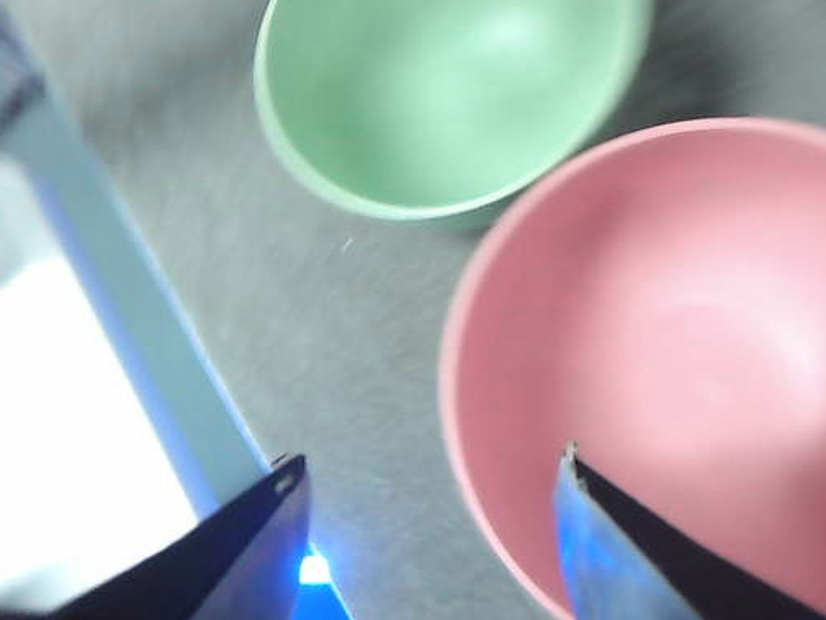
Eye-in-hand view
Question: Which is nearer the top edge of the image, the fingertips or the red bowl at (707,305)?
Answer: the red bowl at (707,305)

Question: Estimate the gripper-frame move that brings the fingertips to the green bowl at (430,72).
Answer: left: 1 mm, then up: 60 mm, then forward: 250 mm

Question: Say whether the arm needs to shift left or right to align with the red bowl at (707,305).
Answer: right

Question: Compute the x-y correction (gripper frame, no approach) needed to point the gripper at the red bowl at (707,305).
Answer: right: 105 mm, then down: 21 mm

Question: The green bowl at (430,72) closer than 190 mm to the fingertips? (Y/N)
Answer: N

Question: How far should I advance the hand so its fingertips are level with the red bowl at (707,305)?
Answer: about 152 mm

